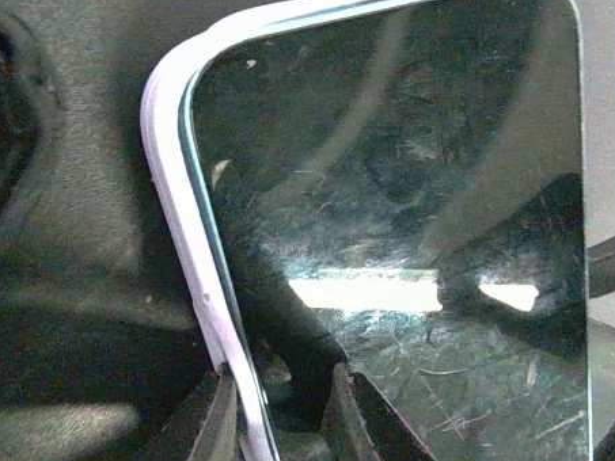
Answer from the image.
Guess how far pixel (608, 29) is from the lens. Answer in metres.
Its depth is about 0.210 m.
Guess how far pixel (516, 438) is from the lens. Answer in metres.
Its depth is about 0.118 m.
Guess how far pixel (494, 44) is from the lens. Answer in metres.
Its depth is about 0.091 m.
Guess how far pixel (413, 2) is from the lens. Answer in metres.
Its depth is about 0.083 m.
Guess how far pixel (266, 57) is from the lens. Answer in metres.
Its depth is about 0.075 m.
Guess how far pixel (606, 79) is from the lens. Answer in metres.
Its depth is about 0.214 m.
